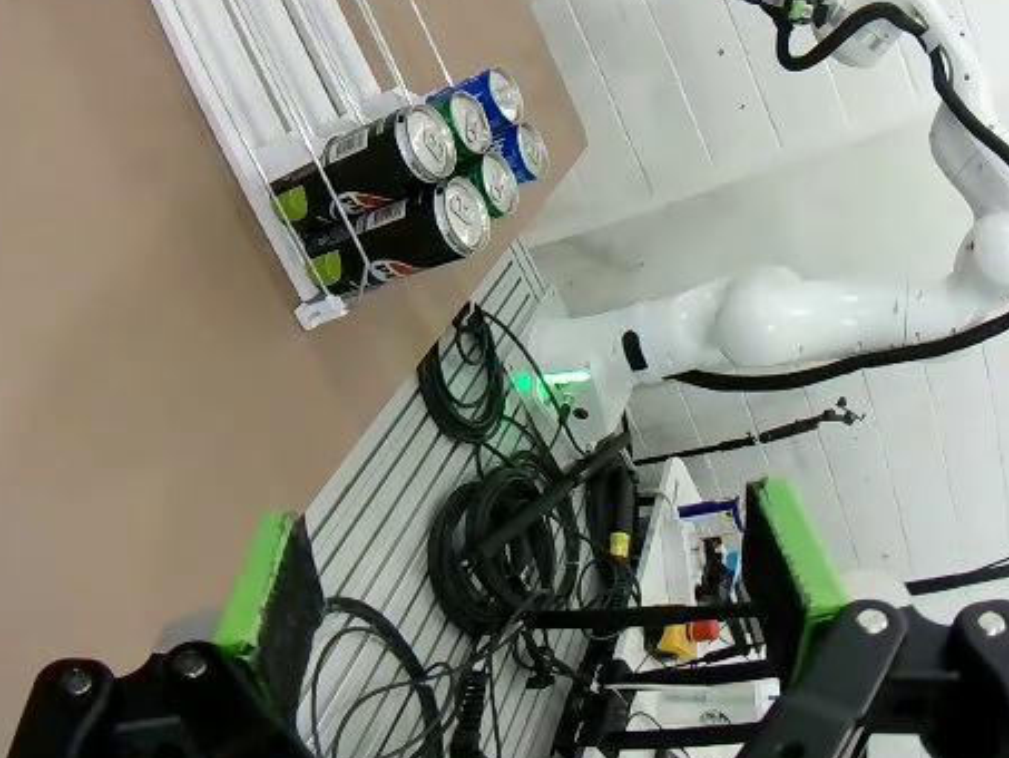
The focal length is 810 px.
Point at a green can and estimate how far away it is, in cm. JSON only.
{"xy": [493, 175], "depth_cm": 61.1}
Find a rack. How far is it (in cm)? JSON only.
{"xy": [283, 76], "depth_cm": 62.3}
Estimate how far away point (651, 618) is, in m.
0.826
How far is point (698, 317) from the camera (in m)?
1.072
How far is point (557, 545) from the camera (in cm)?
109.0
